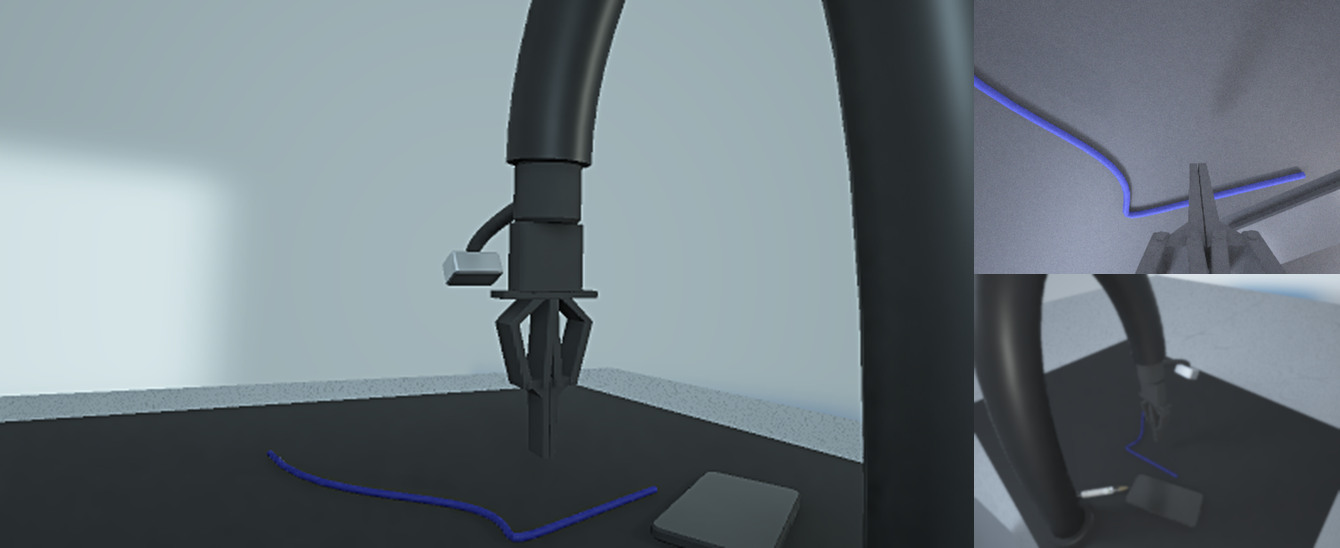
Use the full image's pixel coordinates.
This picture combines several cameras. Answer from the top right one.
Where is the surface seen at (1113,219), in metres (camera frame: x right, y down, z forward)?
(-0.039, 0.076, 0.233)

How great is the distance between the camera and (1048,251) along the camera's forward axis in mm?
255

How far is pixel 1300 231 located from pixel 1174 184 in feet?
0.429

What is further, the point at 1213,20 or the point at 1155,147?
the point at 1155,147

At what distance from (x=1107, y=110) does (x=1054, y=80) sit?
0.039 m

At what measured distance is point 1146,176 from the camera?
0.208 meters

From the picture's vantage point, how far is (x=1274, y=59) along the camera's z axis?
0.158 m

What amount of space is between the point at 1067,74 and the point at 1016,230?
16.2cm

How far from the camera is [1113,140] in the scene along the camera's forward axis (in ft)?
0.632

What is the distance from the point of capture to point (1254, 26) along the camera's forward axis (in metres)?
0.150

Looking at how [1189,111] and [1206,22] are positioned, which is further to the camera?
[1189,111]

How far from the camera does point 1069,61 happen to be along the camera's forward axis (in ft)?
0.543

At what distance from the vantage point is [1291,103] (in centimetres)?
17.2

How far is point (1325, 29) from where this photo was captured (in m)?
0.148

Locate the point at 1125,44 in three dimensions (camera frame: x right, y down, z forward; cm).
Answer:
(-1.9, -5.8, 15.9)

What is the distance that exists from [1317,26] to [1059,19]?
0.525 ft

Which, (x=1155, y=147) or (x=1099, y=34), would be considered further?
(x=1155, y=147)
